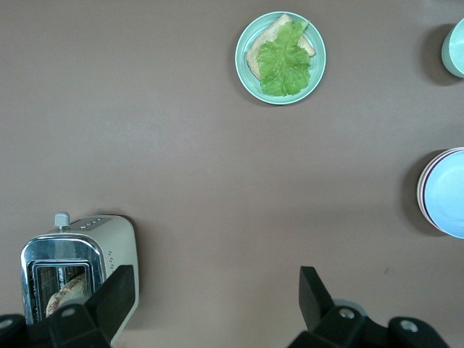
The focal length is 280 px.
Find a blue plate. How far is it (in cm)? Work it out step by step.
Pixel: (262, 23)
Edges: (235, 58), (325, 58)
Apparent size = 325 - 235 = 90 px
Actual size: about 20.1 cm
Depth = focal length * actual size / apparent size = 280 * 20.1 / 90 = 62.5 cm
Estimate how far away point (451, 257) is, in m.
0.680
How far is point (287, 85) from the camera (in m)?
0.624
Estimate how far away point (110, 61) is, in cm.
63.9
